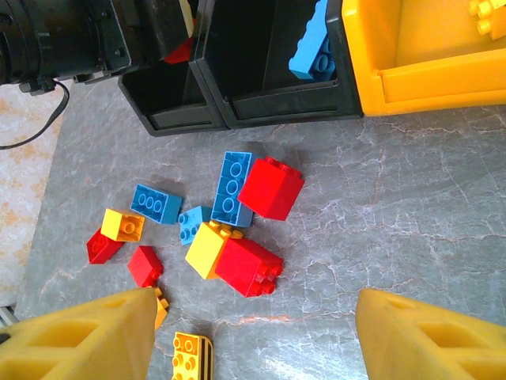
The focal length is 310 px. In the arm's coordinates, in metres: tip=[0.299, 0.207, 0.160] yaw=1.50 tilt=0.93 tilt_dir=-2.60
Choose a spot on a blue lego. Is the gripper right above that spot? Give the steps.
Blue lego: pixel (315, 47)
Where the gripper would land: (390, 285)
Offset right in the image ≈ -0.024 m
Offset up in the image ≈ 0.172 m
Image right, in the arm's axes = (cos(yaw), sin(yaw)) = (cos(1.50), sin(1.50)) = (0.071, 0.997)
Image up, in the arm's axes = (-sin(yaw), cos(yaw)) = (-0.997, 0.071)
Move = offset right * image right + offset up * image up = -0.024 * (0.071, 0.997) + 0.172 * (-0.997, 0.071) = (-0.173, -0.012) m
New position = tip + move = (0.299, 0.207) + (-0.173, -0.012) = (0.126, 0.195) m
Distance to move = sqrt((-0.173)^2 + (-0.012)^2) = 0.173 m
Lined up (within 0.02 m)? 0.173 >= 0.02, so no
